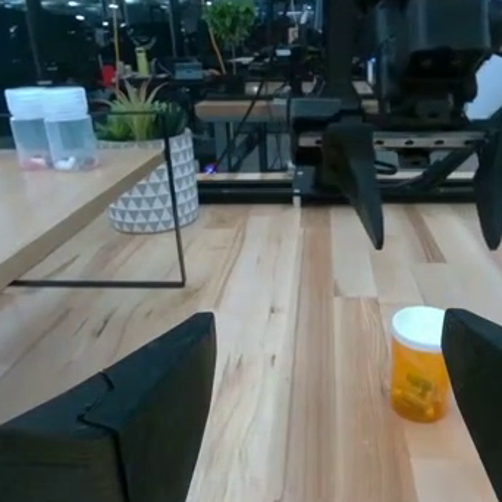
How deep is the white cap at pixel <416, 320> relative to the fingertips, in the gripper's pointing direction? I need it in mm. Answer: 179 millimeters forward.
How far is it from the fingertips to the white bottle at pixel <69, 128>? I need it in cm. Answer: Something like 33 centimeters.
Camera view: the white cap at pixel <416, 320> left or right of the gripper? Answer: Right, judging by the image.
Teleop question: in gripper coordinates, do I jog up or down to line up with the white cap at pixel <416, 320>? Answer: Move down.
